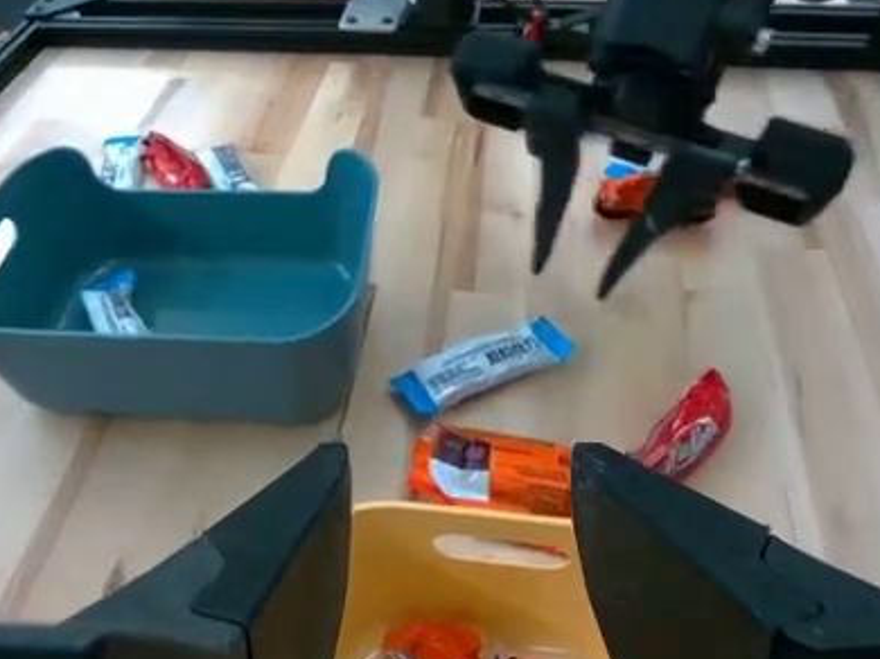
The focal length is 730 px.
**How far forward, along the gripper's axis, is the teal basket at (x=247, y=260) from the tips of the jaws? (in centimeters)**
Around 33.4 cm.

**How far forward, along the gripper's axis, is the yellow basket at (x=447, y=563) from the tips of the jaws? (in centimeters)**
Around 12.4 cm.

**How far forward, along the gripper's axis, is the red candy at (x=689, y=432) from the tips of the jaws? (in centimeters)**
Around 20.2 cm.

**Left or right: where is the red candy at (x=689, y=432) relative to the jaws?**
Right.

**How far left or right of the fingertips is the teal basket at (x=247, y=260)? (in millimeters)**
Left: 101 mm.

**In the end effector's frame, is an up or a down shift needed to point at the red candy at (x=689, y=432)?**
Down.

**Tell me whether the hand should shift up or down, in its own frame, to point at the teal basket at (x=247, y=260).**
Down.

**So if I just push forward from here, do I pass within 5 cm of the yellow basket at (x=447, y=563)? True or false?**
False.

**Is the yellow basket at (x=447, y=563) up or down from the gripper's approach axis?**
Down.

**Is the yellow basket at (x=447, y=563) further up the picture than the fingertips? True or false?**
False.

